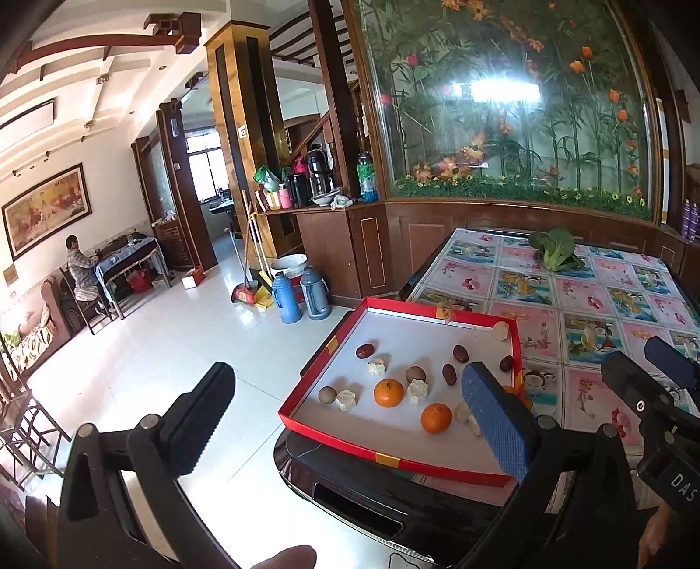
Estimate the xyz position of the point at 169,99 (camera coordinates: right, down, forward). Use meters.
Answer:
(-2.273, -2.417, 2.213)

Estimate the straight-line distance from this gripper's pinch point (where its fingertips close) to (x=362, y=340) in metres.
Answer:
0.28

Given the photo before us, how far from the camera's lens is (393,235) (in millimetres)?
1665

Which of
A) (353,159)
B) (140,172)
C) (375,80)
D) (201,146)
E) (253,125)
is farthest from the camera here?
(201,146)

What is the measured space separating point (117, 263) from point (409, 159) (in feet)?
10.93

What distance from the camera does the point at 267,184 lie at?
1.83 meters

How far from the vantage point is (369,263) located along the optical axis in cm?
174.5

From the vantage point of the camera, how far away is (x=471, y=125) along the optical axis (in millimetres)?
1157

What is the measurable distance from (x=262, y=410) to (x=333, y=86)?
192.4cm

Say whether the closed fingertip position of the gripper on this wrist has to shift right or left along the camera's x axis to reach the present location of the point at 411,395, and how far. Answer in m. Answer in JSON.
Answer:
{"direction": "right", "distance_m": 0.074}

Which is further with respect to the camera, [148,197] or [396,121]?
[148,197]

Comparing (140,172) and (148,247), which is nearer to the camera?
(148,247)

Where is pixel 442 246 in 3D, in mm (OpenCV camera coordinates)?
(266, -119, 716)

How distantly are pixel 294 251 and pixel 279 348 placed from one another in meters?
0.91

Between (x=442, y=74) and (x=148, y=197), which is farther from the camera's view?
(x=148, y=197)

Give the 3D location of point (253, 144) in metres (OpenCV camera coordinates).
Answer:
(-0.728, -1.119, 1.791)

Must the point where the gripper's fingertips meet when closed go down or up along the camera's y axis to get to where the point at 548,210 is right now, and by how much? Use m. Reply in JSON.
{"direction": "up", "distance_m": 0.442}

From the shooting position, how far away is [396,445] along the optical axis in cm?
24.8

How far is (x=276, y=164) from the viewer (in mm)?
2015

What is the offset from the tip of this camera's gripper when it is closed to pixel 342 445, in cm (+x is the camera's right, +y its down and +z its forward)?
(-0.4, 12.6, 11.2)

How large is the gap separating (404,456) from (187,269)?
3.99 meters

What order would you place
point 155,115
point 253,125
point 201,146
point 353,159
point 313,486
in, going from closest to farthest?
point 313,486 < point 353,159 < point 253,125 < point 155,115 < point 201,146

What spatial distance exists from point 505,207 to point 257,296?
1.96 metres

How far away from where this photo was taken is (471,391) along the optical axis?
0.09 meters

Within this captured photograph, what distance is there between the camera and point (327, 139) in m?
1.70

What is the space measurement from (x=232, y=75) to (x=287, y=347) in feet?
7.08

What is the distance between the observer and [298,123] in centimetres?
482.2
